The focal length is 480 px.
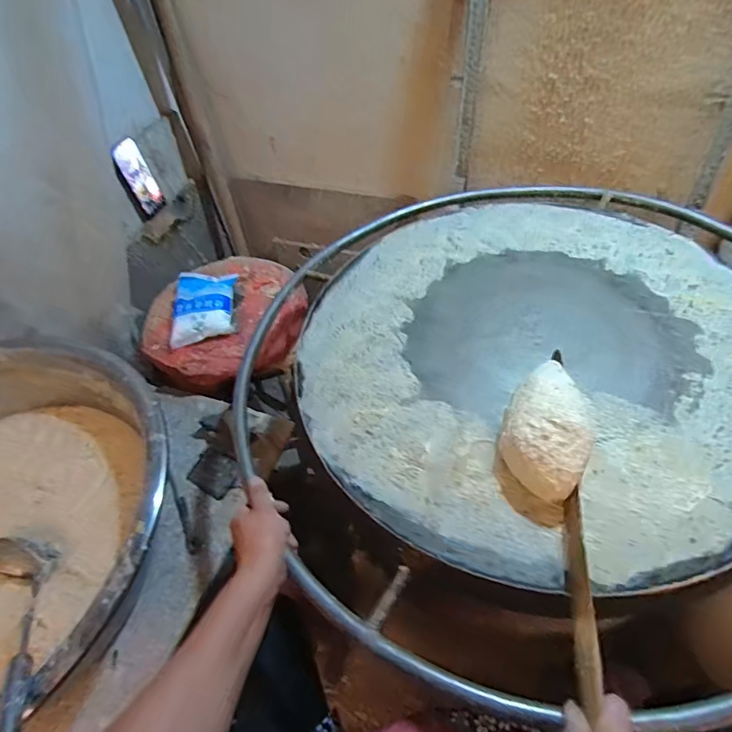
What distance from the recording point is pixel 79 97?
862 mm

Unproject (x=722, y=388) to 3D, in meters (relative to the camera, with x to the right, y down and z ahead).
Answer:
(0.422, 0.027, 0.551)

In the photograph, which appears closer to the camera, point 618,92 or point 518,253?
point 518,253

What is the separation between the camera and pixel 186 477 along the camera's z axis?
799 millimetres

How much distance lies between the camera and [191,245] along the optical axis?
126.3cm

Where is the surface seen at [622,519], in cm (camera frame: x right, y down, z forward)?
(25.9, 15.5, 47.0)

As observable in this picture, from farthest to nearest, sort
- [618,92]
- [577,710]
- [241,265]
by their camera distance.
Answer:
[241,265]
[618,92]
[577,710]

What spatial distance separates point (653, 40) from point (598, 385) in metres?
0.61

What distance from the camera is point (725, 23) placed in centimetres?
72.0

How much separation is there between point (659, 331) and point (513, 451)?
0.29 metres

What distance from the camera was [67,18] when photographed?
0.81m

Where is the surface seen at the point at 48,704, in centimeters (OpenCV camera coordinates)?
(-39.2, 42.1, 59.8)

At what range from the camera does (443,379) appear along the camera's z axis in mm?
605

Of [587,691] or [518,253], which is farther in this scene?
[518,253]

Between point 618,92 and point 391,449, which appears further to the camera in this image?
point 618,92

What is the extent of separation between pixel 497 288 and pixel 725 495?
1.200ft

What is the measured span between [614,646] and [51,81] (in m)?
1.31

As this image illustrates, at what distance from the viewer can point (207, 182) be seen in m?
1.24

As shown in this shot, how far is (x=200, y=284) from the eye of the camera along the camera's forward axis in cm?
96.0

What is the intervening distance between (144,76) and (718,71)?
1130mm

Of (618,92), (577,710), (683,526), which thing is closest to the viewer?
(577,710)

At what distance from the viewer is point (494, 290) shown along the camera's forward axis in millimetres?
681

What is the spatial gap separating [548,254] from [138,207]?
902 mm
